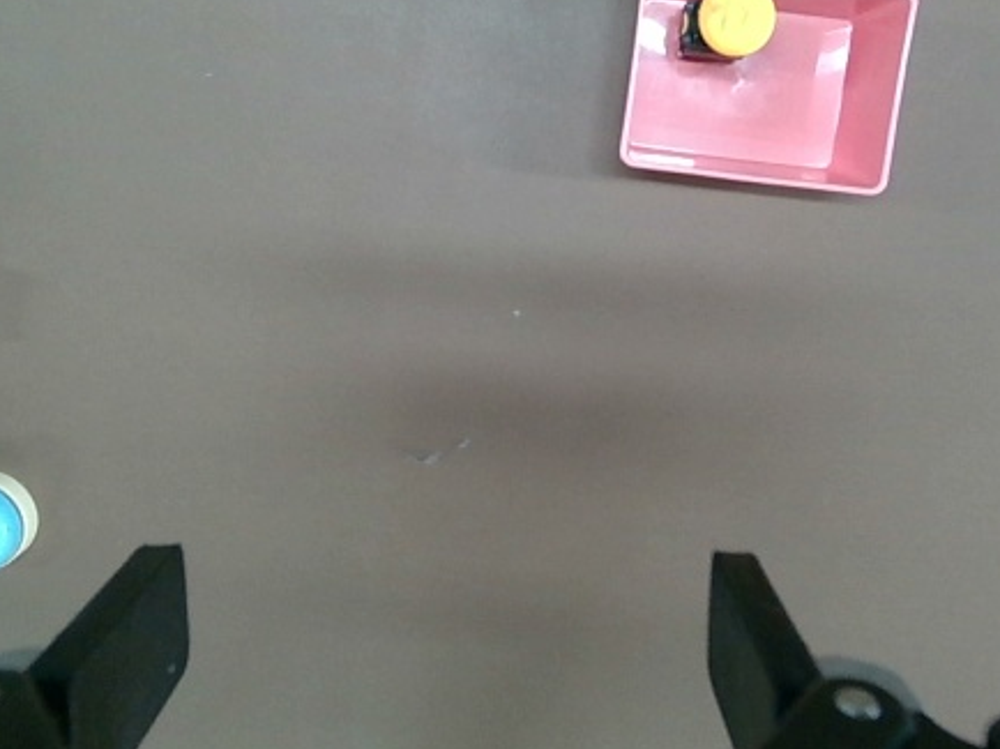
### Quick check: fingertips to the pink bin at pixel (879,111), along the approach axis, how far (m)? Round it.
Approx. 0.34m.

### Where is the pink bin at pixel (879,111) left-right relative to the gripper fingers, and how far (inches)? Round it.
8in right.

